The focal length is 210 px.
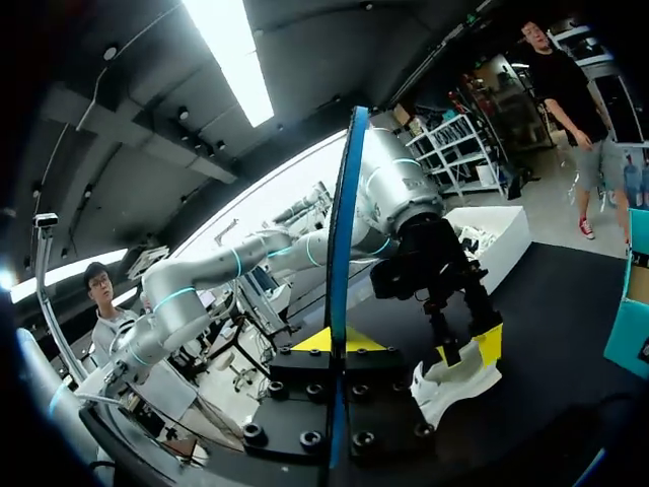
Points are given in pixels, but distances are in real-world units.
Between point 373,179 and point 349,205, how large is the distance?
221 mm

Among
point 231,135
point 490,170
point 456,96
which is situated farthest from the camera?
point 231,135

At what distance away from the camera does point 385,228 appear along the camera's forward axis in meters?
0.281

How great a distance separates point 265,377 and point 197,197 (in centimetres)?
434.7

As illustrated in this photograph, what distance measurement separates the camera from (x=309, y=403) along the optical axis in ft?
0.203

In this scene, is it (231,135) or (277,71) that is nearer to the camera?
(277,71)

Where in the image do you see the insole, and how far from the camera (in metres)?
(345, 254), 0.090 metres

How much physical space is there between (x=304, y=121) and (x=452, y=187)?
12.046 ft

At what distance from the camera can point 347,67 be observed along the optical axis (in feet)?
9.675

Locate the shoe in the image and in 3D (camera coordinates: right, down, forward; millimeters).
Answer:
(456,380), at (201, 226, 275)

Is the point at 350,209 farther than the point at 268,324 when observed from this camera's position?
No

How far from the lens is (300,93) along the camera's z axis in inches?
126.60

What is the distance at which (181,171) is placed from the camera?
9.928ft

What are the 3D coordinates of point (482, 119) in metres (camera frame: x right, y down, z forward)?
(2.096, -1.920, 2.173)

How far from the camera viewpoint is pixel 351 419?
0.054 metres

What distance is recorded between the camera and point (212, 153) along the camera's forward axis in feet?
9.775

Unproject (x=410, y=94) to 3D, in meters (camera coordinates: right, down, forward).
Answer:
(1.565, -3.443, 3.637)

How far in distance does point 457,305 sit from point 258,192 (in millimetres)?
4778

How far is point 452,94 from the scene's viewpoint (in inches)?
86.72
